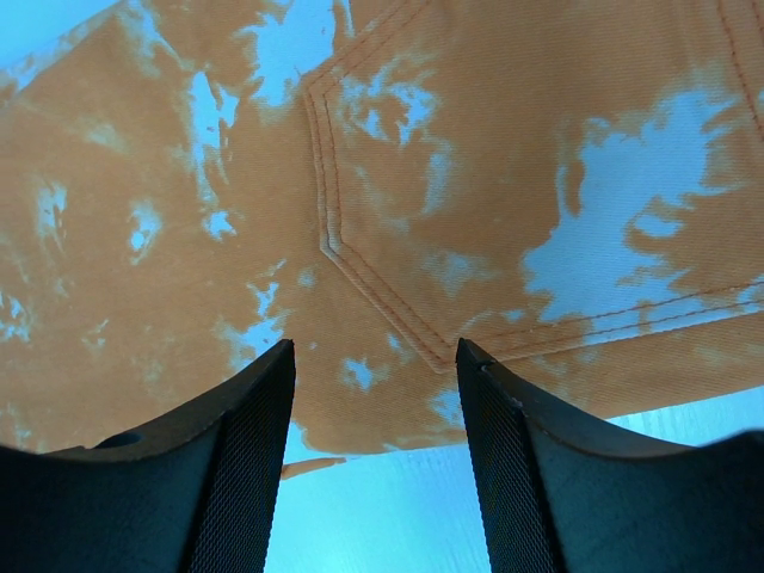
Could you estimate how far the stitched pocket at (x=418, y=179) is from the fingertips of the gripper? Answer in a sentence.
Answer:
The separation between the fingertips and the stitched pocket at (x=418, y=179) measures 0.075 m.
